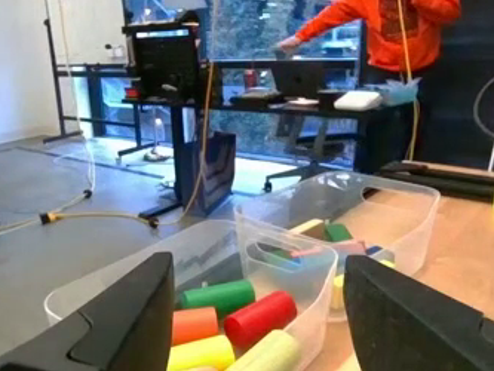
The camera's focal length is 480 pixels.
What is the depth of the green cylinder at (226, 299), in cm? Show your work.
Real size ~ 6.1 cm
Endpoints: (184, 308), (254, 294)
Apparent size = sqrt((254 - 184)**2 + (308 - 294)**2) = 71 px
Distance from the camera = focal length * real size / apparent size = 480 * 6.1 / 71 = 41.2 cm
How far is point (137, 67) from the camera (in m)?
2.603
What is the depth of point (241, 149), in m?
3.687
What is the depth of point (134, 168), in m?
4.152
